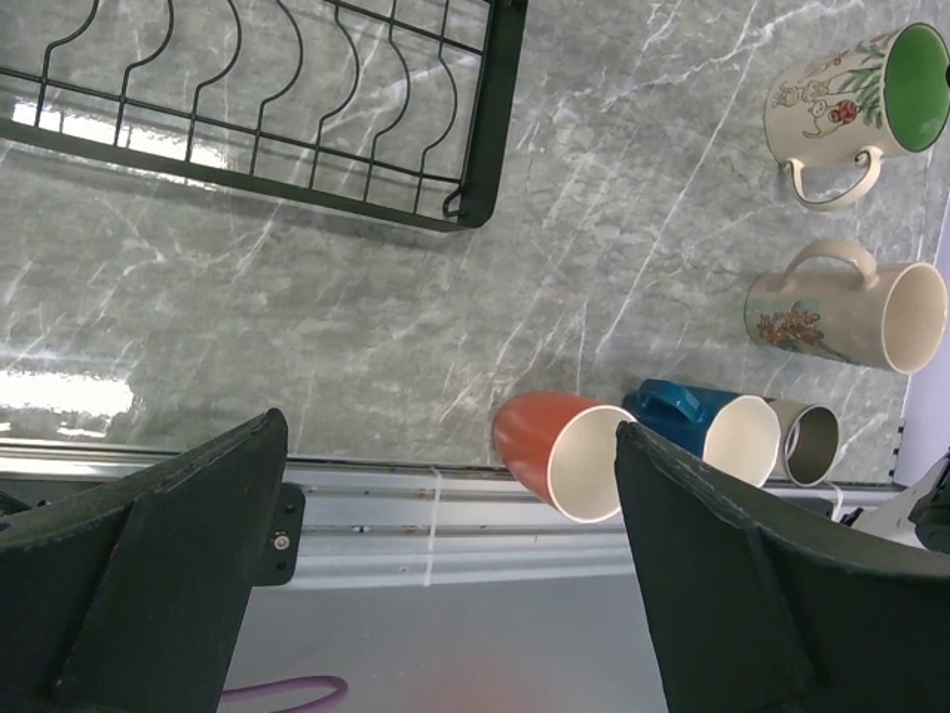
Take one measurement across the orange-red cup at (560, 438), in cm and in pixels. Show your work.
True size ≈ 7.9 cm
Endpoints: (550, 503), (568, 394)
Size in the image = √((568 - 550)² + (503 - 394)²) = 110 px
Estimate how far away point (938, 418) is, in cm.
75.3
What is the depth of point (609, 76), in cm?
47.5
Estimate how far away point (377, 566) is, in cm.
44.1
